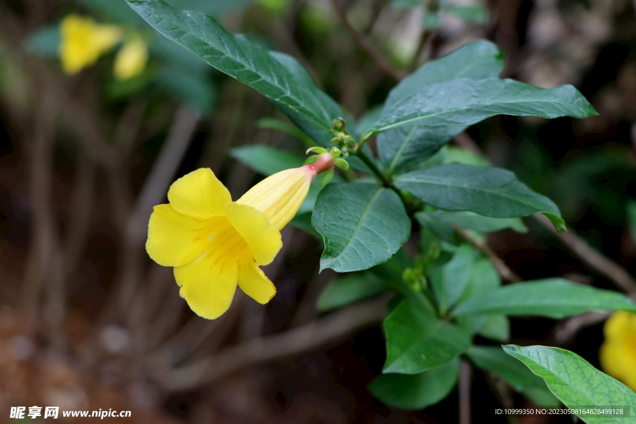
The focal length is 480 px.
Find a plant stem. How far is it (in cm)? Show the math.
Pixel: (383, 179)
Endpoints: (358, 150), (413, 212)
Apparent size = sqrt((413 - 358)^2 + (212 - 150)^2) = 83 px
True size ≈ 3.1 cm
Distance from the camera = focal length * true size / apparent size = 480 * 3.1 / 83 = 17.9 cm
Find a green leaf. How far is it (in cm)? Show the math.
Pixel: (479, 103)
Endpoints: (382, 110), (582, 97)
Apparent size = sqrt((582 - 382)^2 + (110 - 97)^2) = 200 px
True size ≈ 6.4 cm
Distance from the camera = focal length * true size / apparent size = 480 * 6.4 / 200 = 15.4 cm
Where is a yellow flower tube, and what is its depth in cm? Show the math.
Pixel: (226, 234)
Endpoints: (175, 271), (333, 157)
Apparent size = sqrt((333 - 175)^2 + (271 - 157)^2) = 195 px
True size ≈ 6.4 cm
Distance from the camera = focal length * true size / apparent size = 480 * 6.4 / 195 = 15.8 cm
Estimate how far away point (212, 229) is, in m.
0.166
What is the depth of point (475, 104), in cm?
15.2
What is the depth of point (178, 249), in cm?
16.0
